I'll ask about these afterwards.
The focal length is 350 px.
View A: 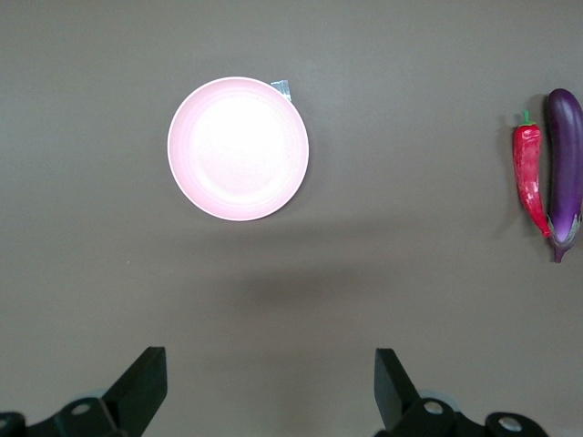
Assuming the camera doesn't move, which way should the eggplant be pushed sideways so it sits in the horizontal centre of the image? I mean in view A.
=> left
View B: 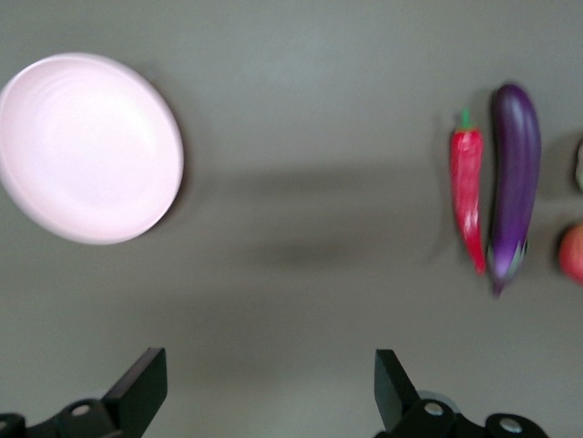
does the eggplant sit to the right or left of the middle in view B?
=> right
